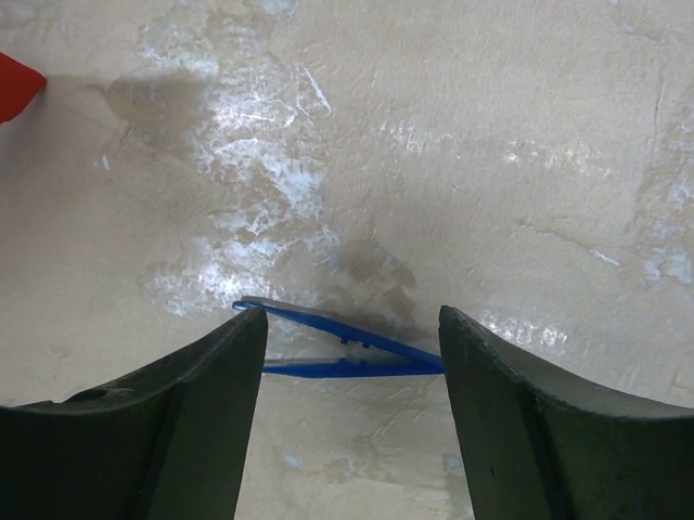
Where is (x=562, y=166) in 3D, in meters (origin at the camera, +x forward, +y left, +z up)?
(0.168, -0.082, 0.040)

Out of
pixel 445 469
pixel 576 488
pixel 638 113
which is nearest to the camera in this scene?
pixel 576 488

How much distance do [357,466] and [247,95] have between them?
17.3 cm

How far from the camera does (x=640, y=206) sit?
0.167 meters

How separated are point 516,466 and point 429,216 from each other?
114 millimetres

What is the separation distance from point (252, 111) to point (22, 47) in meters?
0.106

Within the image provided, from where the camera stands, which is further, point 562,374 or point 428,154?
point 428,154

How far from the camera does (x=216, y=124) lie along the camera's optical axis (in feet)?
0.590

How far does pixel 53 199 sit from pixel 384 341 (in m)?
0.164

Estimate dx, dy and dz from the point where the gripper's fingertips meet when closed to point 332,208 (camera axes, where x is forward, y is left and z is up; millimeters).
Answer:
(31, 8, 42)

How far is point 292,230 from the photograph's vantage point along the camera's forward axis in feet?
0.604

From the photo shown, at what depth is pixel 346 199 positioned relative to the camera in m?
0.180

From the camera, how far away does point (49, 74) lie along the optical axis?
0.604 feet

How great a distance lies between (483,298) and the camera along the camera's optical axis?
180 millimetres

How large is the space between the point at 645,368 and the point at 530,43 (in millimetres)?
141

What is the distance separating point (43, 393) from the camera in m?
0.212

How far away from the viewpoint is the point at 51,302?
20.3cm

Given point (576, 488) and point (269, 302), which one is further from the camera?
point (269, 302)

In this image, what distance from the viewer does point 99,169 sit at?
0.620 feet

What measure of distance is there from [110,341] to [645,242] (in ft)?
0.792

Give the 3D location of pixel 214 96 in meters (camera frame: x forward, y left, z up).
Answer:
(0.178, 0.059, 0.071)

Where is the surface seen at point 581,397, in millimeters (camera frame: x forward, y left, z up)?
(71, -38, -22)

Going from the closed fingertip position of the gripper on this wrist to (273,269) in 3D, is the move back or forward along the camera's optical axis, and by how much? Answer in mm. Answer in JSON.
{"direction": "forward", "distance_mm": 39}

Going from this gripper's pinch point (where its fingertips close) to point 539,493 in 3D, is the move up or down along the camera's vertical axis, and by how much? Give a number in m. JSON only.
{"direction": "down", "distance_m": 0.020}

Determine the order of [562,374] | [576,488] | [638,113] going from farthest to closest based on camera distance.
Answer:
[638,113]
[562,374]
[576,488]

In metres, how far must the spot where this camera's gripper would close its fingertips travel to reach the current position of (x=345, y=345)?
0.044

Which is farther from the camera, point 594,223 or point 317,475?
point 317,475
